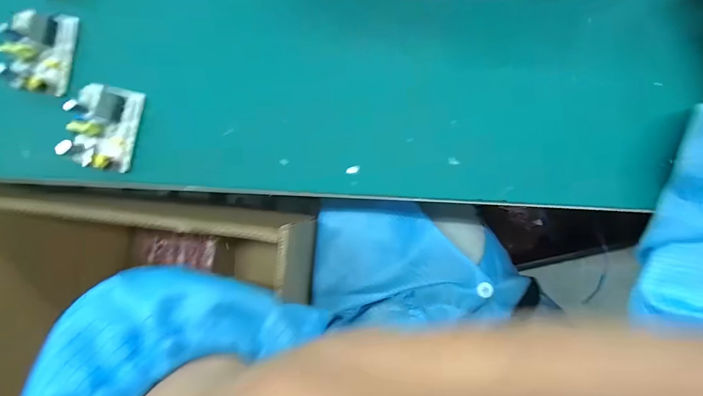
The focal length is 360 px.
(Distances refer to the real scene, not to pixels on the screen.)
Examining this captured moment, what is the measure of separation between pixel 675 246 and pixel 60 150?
57.6 cm

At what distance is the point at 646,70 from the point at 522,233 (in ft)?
2.051

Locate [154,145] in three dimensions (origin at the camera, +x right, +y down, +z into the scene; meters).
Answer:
(-0.210, -0.055, 0.381)

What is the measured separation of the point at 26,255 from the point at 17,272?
27 mm

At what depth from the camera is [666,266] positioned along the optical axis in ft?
0.994

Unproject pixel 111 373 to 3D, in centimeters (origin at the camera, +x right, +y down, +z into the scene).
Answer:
(-9.6, 7.1, 14.2)

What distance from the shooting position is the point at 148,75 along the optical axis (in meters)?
0.377

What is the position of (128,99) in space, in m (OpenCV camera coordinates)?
(-0.226, -0.099, 0.363)

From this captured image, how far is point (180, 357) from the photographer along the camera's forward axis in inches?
5.81

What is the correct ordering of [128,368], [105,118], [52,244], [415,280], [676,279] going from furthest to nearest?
[52,244] > [415,280] > [105,118] > [676,279] > [128,368]

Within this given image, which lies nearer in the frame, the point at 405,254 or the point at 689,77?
the point at 689,77

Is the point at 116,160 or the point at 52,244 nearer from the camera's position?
the point at 116,160

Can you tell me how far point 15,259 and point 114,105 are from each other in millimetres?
343

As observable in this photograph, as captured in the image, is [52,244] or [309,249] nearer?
[309,249]

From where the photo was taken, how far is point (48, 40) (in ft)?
1.215

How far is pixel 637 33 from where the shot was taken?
324 millimetres

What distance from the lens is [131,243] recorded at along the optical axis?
660 millimetres

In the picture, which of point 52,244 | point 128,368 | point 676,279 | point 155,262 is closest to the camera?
point 128,368

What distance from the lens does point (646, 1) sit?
31.8 cm

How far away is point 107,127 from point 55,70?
84 mm

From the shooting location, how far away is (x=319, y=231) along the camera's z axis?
489 millimetres

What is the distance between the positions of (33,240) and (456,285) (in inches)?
24.83

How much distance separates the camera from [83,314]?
148mm
